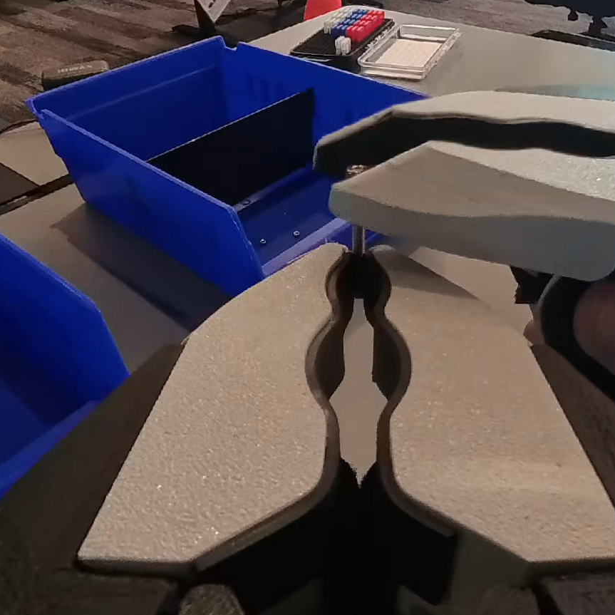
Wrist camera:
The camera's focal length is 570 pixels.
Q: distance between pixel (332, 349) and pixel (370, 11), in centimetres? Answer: 90.4 cm
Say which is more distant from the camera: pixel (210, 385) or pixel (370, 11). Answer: pixel (370, 11)
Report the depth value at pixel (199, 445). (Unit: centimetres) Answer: 8.0 cm
